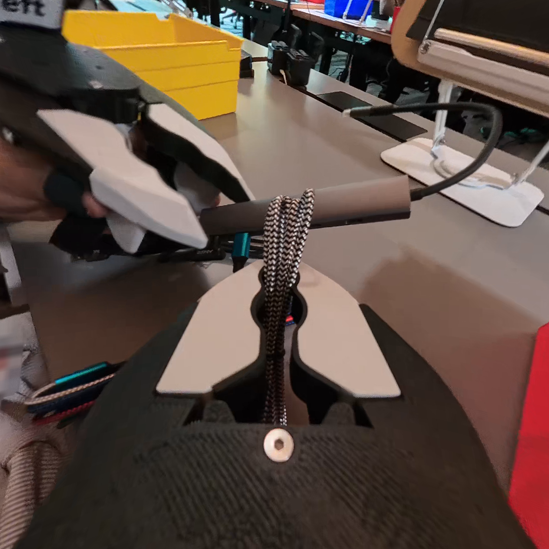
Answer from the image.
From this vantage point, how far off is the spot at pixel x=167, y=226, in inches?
Depth: 4.7 in.
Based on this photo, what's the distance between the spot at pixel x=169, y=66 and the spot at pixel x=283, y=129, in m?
Somewhere around 0.194 m.
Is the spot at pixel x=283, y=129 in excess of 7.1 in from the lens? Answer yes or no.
yes
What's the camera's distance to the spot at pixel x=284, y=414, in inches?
It's 4.9 in away.
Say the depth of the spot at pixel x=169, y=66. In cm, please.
The camera is 34.6 cm from the spot at pixel x=169, y=66.
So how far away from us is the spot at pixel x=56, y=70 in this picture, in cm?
Around 13.0 cm.
